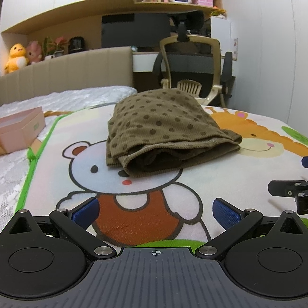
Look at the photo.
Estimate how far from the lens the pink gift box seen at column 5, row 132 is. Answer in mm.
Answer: 298 mm
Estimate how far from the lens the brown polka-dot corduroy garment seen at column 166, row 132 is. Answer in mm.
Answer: 268 mm
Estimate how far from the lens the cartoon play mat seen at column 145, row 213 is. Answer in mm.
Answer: 179 mm
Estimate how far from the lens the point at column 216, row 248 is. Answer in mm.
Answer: 62 mm
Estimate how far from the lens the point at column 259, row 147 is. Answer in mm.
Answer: 312 mm
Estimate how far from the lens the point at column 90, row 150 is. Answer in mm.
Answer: 306 mm
